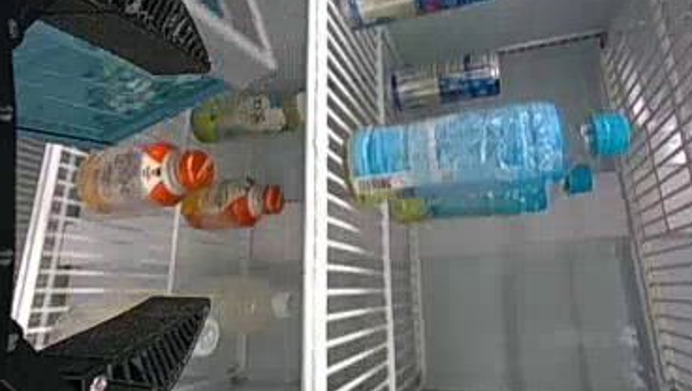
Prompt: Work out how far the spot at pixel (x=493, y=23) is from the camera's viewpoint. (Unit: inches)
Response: 20.6 inches

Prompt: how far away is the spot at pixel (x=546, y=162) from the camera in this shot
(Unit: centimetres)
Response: 28.1 centimetres

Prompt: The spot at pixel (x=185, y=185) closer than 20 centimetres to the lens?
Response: No

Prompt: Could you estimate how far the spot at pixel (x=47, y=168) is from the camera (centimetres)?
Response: 37.9 centimetres

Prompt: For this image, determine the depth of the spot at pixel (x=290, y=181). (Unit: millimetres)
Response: 678 millimetres

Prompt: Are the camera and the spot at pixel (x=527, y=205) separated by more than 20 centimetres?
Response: Yes

